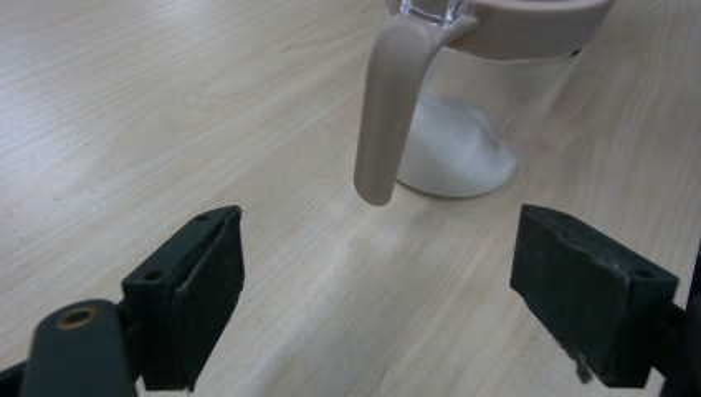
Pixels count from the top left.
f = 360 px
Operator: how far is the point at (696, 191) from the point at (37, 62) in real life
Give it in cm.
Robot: 40.3 cm
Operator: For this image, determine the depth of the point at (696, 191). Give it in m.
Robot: 0.190 m
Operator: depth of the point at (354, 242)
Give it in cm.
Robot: 16.2 cm
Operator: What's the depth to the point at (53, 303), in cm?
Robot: 13.9 cm
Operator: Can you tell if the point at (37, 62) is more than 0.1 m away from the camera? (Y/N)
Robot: Y
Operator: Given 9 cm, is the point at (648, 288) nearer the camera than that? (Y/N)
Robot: Y
